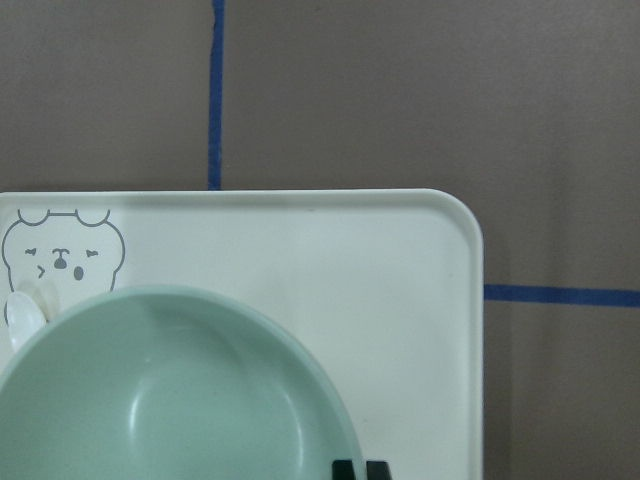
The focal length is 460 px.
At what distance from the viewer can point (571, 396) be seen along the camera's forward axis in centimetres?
26.7

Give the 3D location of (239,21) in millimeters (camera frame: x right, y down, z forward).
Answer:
(-58, -153, 326)

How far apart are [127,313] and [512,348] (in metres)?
0.214

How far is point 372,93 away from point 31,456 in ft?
0.871

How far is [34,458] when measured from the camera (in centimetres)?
19.3

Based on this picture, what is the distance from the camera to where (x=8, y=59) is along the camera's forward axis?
37.3cm

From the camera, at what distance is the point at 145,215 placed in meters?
0.336

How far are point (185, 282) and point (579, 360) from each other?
25.5 centimetres

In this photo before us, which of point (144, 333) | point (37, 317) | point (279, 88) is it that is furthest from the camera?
point (37, 317)

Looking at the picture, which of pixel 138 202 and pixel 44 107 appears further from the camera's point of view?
pixel 44 107

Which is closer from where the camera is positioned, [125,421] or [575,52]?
[125,421]

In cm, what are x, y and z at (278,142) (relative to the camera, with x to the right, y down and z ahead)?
(-2.9, -6.6, 31.6)

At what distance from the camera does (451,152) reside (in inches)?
11.34

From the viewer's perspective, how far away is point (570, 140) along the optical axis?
272 mm

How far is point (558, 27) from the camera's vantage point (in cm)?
27.6

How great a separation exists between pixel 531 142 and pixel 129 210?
27.7cm

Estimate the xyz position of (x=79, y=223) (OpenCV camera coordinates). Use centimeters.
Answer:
(-18.3, -1.1, 35.0)

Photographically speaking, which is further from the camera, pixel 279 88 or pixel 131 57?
pixel 131 57

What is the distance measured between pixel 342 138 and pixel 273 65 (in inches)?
2.85

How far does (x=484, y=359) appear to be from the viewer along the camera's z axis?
27.9cm

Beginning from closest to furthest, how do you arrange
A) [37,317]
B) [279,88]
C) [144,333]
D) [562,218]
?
[144,333]
[562,218]
[279,88]
[37,317]

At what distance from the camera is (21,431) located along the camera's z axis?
0.632 feet

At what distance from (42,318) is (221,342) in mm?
208
